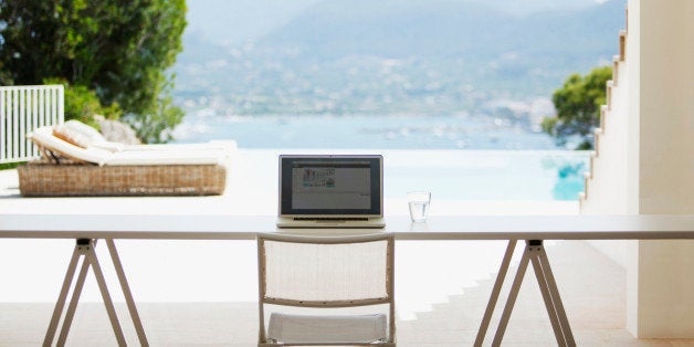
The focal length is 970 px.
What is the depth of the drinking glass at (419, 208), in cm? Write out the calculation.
Endpoints: (419, 191), (419, 222)
Real size ≈ 10.6 cm
Apparent size = 222 - 191 = 31 px
Distance = focal length · real size / apparent size = 970 · 10.6 / 31 = 331.7 cm
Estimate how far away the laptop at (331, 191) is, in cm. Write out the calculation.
Endpoints: (278, 191), (383, 191)
Real size ≈ 35.9 cm
Apparent size = 383 - 278 = 105 px
Distance = focal length · real size / apparent size = 970 · 35.9 / 105 = 331.6 cm
